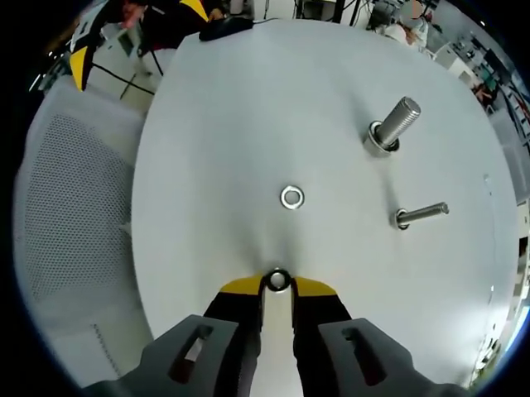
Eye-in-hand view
The small washer at x=290, y=189 appears at a camera distance of 13.6 cm.
The width of the small washer at x=290, y=189 is 1.8 cm.
